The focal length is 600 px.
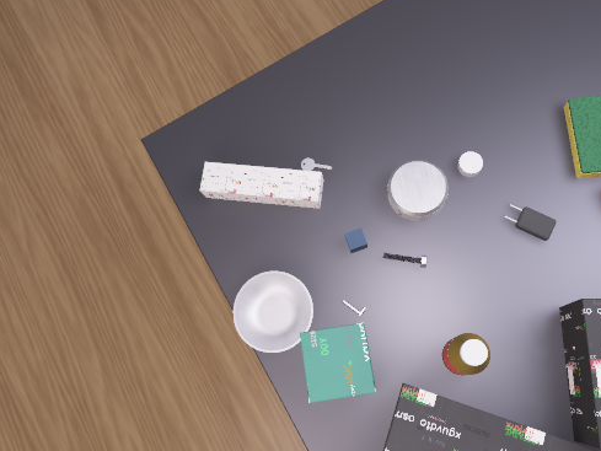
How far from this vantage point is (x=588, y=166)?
827mm

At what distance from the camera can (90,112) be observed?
1.82 m

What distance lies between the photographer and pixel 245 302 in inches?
33.56

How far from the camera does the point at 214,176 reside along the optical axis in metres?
0.88

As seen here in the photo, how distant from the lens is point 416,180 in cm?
84.5

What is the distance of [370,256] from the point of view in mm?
862

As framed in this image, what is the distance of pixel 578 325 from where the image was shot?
2.423 feet

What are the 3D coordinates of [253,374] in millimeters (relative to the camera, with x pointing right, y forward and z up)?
(-120, 1571, -385)

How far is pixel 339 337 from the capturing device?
2.099ft

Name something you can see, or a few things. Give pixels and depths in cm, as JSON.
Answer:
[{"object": "sponge", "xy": [600, 137], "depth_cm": 83.5}, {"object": "box", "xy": [262, 184], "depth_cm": 86.7}]

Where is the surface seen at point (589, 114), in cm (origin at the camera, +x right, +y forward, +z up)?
(41.5, 84.5, 15.9)
